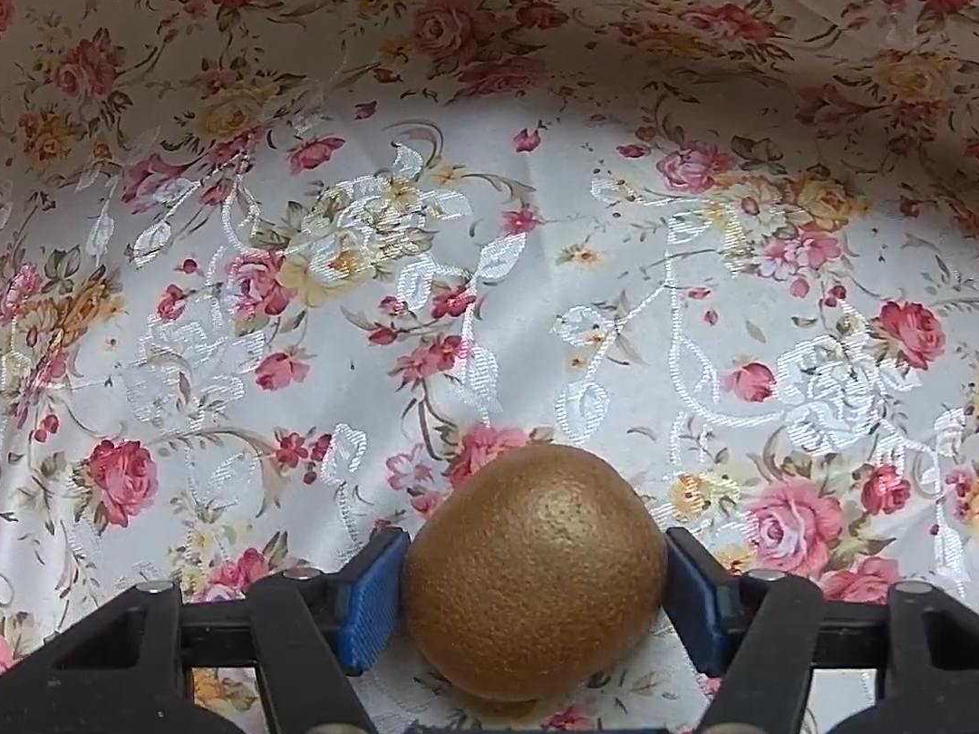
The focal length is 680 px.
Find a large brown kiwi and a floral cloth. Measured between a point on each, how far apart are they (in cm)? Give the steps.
Large brown kiwi: at (534, 577), depth ~ 12.6 cm
Floral cloth: at (267, 164), depth ~ 20.3 cm
Difference in the image plane ~ 14.1 cm
Depth difference = 20.3 - 12.6 = 7.7 cm
Total distance = sqrt(difference in the image plane**2 + depth difference**2) = sqrt(14.1**2 + 7.7**2) = 16.1 cm
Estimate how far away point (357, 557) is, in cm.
12.5
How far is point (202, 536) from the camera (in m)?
0.161
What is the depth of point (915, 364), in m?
0.191
